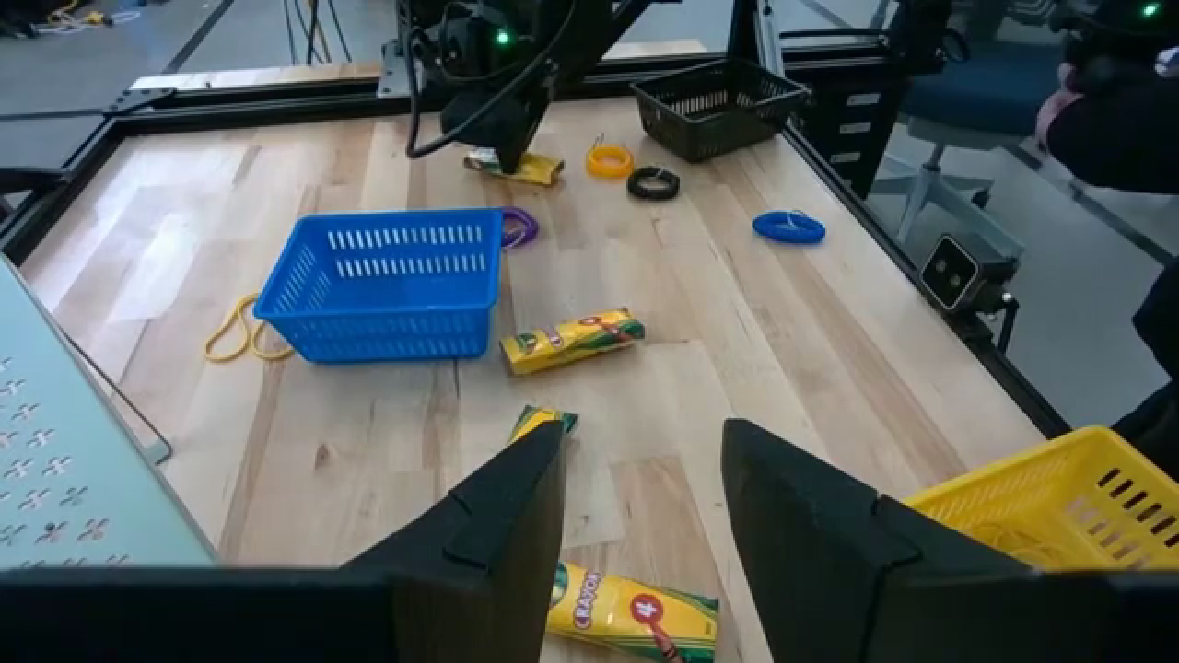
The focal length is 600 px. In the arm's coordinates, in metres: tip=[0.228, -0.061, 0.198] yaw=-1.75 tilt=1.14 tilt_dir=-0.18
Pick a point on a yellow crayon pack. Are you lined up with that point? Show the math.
Yellow crayon pack: at (542, 348)
Spot straight below the gripper: below the picture
Error right in the picture ≈ -0.045 m
Error up in the picture ≈ 0.214 m
Picture right, in the arm's axes = (cos(yaw), sin(yaw)) = (cos(-1.75), sin(-1.75)) = (-0.178, -0.984)
Picture up, in the arm's axes = (-sin(yaw), cos(yaw)) = (0.984, -0.178)
Move = error right × picture right + error up × picture up = -0.045 × (-0.178, -0.984) + 0.214 × (0.984, -0.178) = (0.219, 0.006) m
Target = tip + move = (0.228, -0.061) + (0.219, 0.006) = (0.447, -0.055) m
Length of the move = √(0.219² + 0.006²) = 0.219 m
Lined up (within 0.02 m)? 0.219 ≥ 0.02, so no
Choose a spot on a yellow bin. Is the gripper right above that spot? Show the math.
Yellow bin: at (1071, 505)
Spot straight below the gripper: below the picture
Error right in the picture ≈ 0.248 m
Error up in the picture ≈ 0.101 m
Picture right, in the arm's axes = (cos(yaw), sin(yaw)) = (cos(-1.75), sin(-1.75)) = (-0.178, -0.984)
Picture up, in the arm's axes = (-sin(yaw), cos(yaw)) = (0.984, -0.178)
Move = error right × picture right + error up × picture up = 0.248 × (-0.178, -0.984) + 0.101 × (0.984, -0.178) = (0.055, -0.262) m
Target = tip + move = (0.228, -0.061) + (0.055, -0.262) = (0.283, -0.323) m
Length of the move = √(0.055² + (-0.262)²) = 0.268 m
Lined up (within 0.02 m)? 0.268 ≥ 0.02, so no
